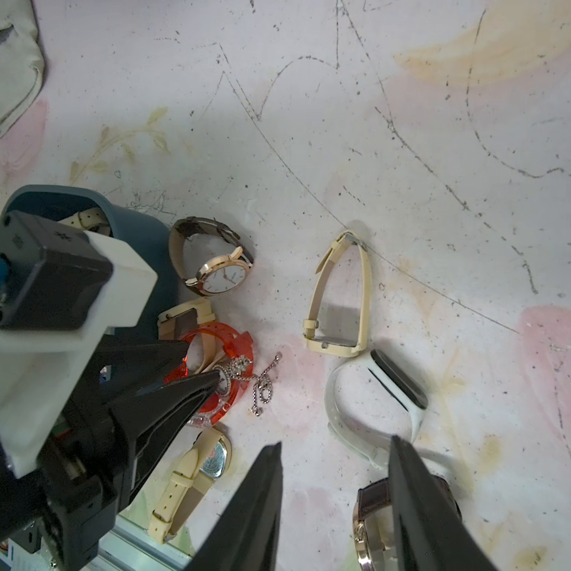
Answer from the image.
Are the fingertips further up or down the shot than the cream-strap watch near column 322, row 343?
down
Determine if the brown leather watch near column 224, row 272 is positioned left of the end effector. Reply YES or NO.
YES
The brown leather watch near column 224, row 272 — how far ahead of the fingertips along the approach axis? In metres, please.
0.15 m
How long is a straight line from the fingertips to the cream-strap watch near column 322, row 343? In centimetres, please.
11 cm
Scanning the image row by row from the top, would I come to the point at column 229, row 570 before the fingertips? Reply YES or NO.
NO
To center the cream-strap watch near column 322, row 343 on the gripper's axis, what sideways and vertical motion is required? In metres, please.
0.01 m to the left / 0.04 m down
